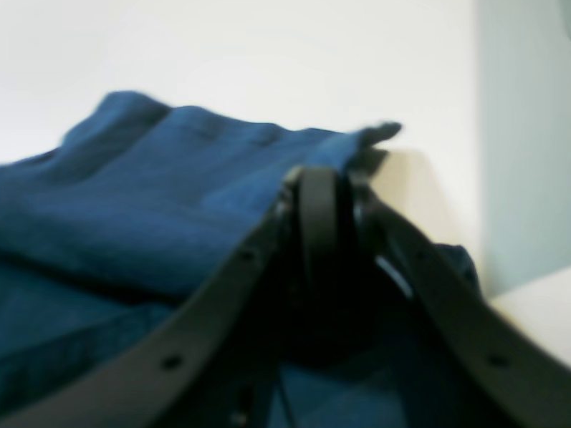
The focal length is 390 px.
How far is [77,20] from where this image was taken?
25.8 cm

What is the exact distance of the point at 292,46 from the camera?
0.249 metres

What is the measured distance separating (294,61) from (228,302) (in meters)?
0.204

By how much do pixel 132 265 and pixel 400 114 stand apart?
0.524 ft

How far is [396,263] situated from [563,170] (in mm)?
184

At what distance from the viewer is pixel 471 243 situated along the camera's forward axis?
0.182 meters

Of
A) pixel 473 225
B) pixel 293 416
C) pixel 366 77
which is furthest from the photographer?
pixel 366 77

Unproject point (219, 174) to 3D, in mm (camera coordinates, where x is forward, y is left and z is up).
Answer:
(189, 30, 18)

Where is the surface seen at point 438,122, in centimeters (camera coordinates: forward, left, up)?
(21.9, -8.9, 5.3)

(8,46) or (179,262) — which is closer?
(179,262)

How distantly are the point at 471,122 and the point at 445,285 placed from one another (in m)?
0.182

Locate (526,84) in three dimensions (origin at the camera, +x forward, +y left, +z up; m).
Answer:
(0.235, -0.154, 0.083)

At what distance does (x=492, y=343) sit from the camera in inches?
2.21

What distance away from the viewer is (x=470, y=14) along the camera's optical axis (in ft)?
0.876

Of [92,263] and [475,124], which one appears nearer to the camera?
[92,263]

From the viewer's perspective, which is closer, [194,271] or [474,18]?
[194,271]

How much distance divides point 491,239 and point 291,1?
0.667ft

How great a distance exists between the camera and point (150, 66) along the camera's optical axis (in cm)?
24.0

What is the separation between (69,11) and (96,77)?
0.203 feet

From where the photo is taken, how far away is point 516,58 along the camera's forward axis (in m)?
0.247

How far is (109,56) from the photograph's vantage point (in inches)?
9.58

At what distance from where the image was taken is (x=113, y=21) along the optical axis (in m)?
0.258

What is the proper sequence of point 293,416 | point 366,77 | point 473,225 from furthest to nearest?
point 366,77, point 473,225, point 293,416
